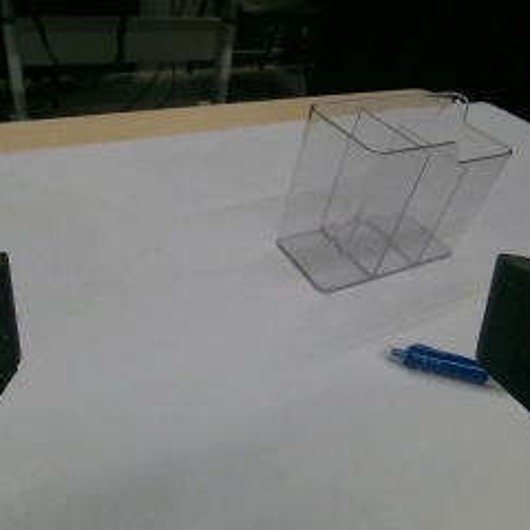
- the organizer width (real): 13.4 cm.
